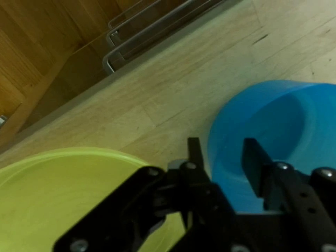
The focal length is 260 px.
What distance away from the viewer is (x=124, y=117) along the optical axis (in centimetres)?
18.7

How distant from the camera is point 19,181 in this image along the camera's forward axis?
7.61 inches

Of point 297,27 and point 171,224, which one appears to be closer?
point 297,27

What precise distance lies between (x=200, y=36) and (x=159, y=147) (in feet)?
0.291

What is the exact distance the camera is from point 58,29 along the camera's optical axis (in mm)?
957

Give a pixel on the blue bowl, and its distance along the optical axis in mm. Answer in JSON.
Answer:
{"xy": [333, 129], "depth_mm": 200}

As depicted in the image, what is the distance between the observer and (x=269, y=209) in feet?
0.402

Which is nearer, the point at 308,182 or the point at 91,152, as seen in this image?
the point at 308,182

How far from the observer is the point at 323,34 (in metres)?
0.189

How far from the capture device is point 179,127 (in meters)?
0.201

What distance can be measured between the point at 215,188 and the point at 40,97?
432mm

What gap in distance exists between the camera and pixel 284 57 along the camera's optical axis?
0.628 ft

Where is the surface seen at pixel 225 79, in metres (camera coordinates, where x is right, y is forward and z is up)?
(0.043, 0.190, 0.035)

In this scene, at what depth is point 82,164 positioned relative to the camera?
197 mm

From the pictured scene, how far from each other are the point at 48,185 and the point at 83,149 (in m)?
0.051

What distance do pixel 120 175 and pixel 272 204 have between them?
12.6cm

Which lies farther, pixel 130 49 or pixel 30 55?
pixel 30 55

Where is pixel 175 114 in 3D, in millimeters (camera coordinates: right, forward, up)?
(5, 194, 9)
